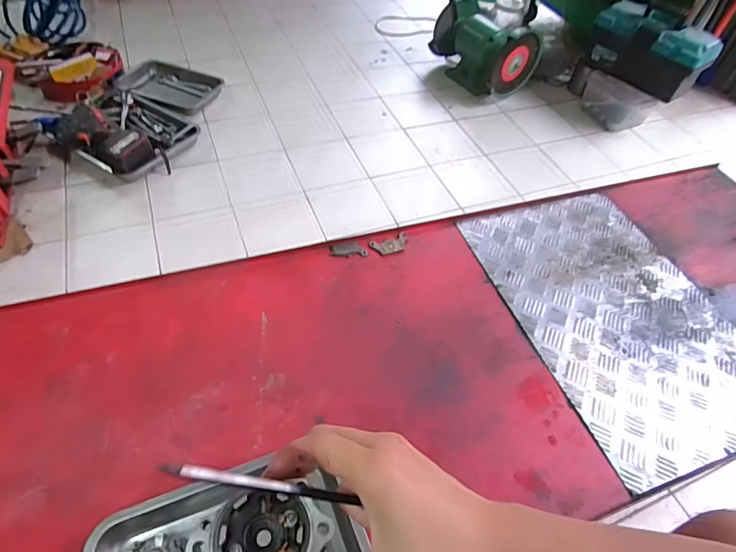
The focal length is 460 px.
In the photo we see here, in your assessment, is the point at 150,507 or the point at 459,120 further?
the point at 459,120

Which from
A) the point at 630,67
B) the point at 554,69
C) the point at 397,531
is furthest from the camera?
the point at 554,69

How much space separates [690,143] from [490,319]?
1.089 metres

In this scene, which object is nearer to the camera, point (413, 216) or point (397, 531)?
point (397, 531)

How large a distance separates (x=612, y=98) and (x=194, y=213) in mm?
1280

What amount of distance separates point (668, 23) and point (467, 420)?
1.297 meters

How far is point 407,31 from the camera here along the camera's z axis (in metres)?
1.802

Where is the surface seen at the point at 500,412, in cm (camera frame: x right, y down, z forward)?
(20.7, 21.4, 71.3)

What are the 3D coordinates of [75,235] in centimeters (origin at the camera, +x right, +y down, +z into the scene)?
(-70.6, -9.8, 110.0)

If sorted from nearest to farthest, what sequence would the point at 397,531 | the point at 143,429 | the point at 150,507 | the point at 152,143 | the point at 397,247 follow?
1. the point at 397,531
2. the point at 150,507
3. the point at 143,429
4. the point at 397,247
5. the point at 152,143

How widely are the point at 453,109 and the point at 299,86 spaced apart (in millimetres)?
527

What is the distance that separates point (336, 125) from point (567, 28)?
3.318 ft

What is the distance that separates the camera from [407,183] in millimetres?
1293

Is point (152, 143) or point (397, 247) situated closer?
point (397, 247)

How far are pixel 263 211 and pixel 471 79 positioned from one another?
91.6 cm

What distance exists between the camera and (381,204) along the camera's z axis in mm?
1235

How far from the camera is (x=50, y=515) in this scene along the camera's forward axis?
0.588 metres

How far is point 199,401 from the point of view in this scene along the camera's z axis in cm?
69.2

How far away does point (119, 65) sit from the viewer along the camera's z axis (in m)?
1.450

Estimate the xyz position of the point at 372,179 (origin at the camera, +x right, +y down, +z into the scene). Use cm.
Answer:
(1.3, -27.5, 130.0)

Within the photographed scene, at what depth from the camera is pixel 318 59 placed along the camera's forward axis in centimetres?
166.4

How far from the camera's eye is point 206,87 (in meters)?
1.473

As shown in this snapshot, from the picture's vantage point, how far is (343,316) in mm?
813
